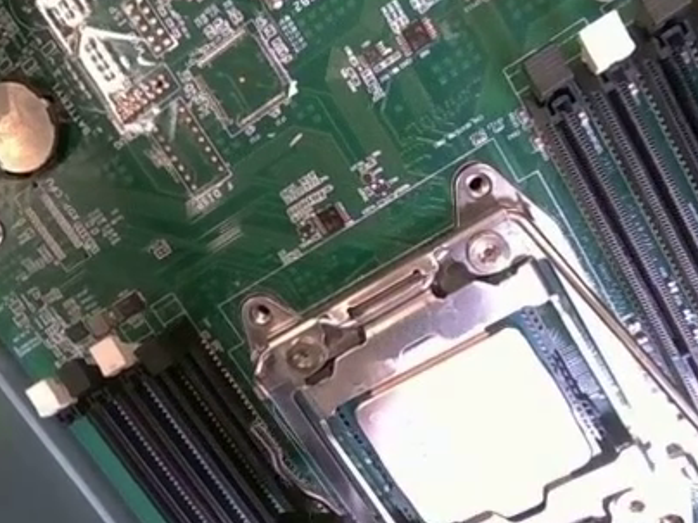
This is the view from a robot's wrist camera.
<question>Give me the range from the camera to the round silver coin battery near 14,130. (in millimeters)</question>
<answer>151</answer>
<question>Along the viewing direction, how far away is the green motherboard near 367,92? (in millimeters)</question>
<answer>141</answer>
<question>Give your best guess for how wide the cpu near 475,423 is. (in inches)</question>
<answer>1.7</answer>
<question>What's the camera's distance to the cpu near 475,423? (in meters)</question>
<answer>0.153</answer>
